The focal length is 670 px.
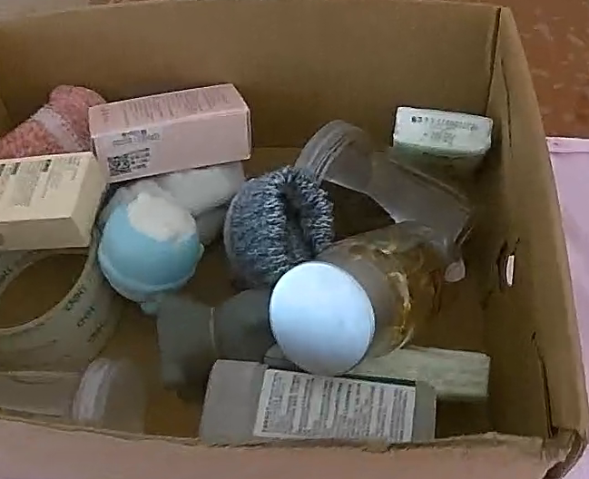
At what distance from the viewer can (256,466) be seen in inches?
7.89

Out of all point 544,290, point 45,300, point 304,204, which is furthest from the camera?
point 45,300

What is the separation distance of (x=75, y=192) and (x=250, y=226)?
0.081 metres

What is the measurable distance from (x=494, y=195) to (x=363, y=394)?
14.1 centimetres

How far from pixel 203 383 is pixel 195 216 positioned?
0.091m

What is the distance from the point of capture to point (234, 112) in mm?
332

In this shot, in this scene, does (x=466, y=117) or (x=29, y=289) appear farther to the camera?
(x=29, y=289)

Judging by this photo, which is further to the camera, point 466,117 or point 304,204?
point 466,117

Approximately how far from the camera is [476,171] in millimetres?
333

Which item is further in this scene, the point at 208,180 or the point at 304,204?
the point at 208,180

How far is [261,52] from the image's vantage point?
34.2 cm

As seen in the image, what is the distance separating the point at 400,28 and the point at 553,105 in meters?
0.153

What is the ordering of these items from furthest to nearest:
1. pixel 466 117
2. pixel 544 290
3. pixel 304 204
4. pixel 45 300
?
pixel 45 300, pixel 466 117, pixel 304 204, pixel 544 290

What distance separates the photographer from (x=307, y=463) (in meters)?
0.195

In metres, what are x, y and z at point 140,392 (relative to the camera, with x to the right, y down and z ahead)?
(-0.066, 0.063, 0.276)

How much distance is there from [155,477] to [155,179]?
0.529 feet

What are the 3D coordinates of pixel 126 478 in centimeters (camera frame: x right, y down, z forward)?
(-6.4, 8.7, 23.5)

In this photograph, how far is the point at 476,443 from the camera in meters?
0.178

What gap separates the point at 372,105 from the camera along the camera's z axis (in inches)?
14.29

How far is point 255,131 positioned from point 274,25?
0.076 metres

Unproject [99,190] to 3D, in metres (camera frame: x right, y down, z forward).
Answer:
(-0.092, -0.025, 0.311)

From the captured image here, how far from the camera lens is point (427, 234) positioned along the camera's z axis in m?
0.293

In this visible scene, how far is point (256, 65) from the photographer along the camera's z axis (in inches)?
13.76
